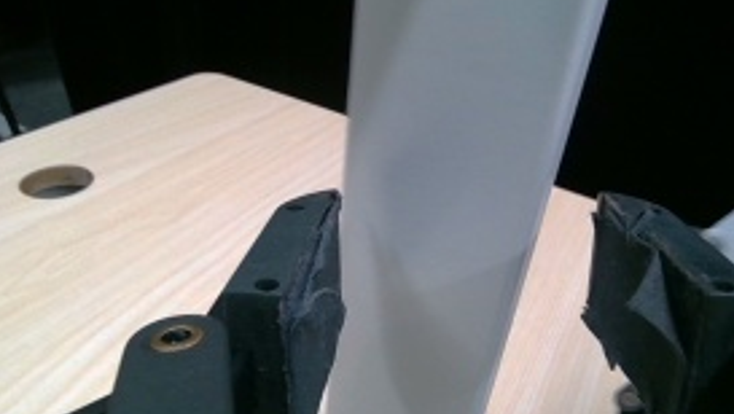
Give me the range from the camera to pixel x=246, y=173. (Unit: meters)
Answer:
0.495 m or so.
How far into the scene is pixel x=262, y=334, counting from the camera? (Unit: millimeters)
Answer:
Its depth is about 76 mm.
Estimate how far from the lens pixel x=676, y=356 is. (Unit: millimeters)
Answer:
It's roughly 74 mm from the lens.
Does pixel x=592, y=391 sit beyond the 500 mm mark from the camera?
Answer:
No
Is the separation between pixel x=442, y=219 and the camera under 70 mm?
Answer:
No
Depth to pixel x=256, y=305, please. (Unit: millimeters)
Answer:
I'd estimate 75 mm.
